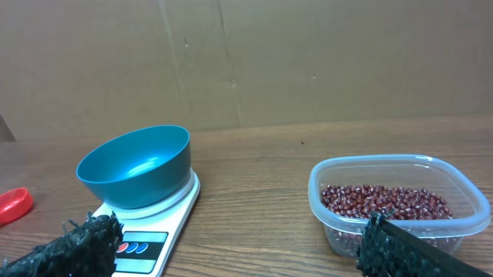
[request] Left or right: which lateral move takes the gripper toward the blue bowl seen at (113, 173)?
[reply] left
[request] To be placed on the blue bowl seen at (113, 173), does the white scale seen at (152, 222) have to go down or up in the frame?
[reply] up
[request] To avoid the white scale seen at (152, 222), does the gripper go right or left?
[reply] right
